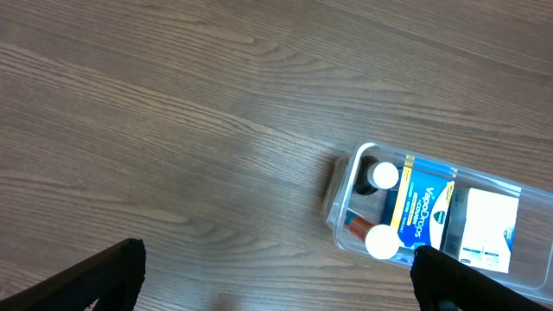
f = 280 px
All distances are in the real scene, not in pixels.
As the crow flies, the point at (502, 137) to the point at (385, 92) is 210 mm.
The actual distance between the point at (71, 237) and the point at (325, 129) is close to 387 mm.
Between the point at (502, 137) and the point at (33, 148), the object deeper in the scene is the point at (502, 137).
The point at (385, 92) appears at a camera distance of 436 mm.
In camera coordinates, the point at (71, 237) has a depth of 380 mm.
